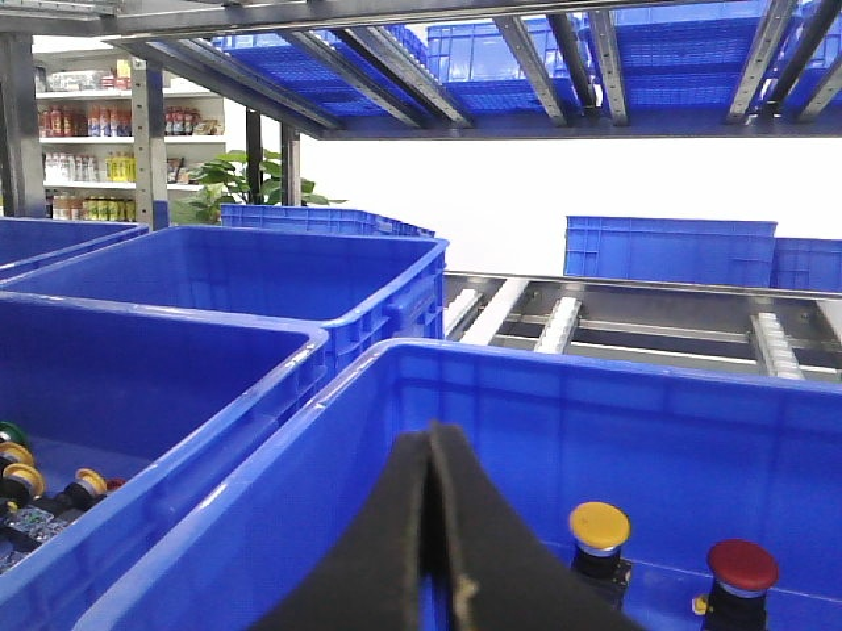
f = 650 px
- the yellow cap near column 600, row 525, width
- 3.7 cm
